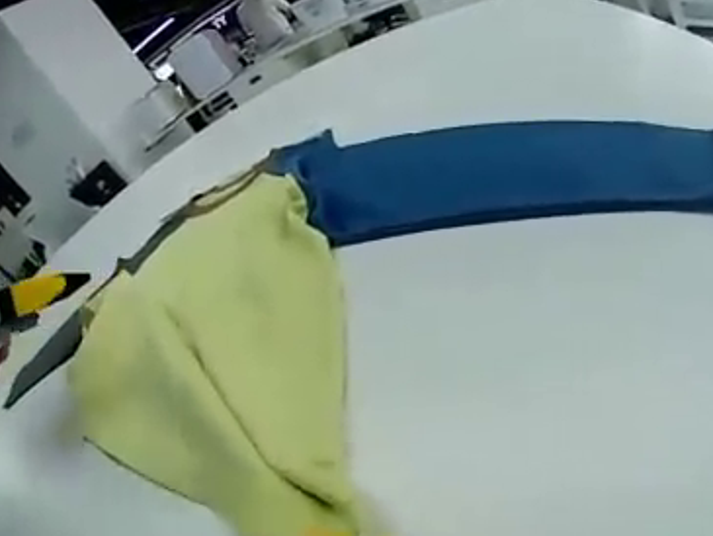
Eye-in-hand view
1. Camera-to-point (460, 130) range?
298 mm
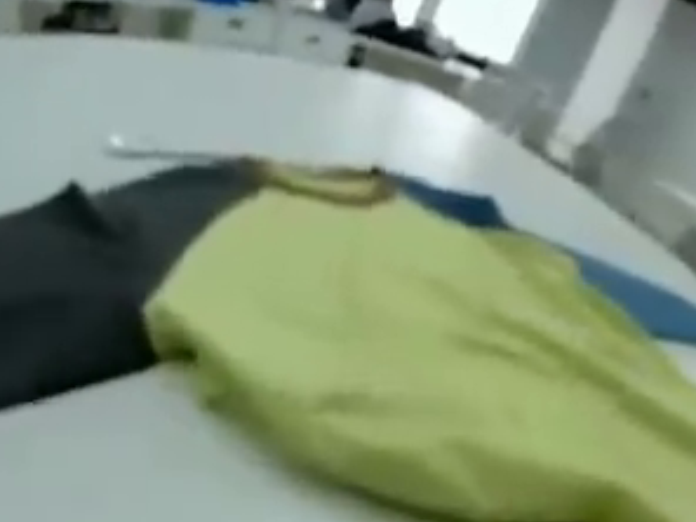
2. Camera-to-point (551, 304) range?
321 mm
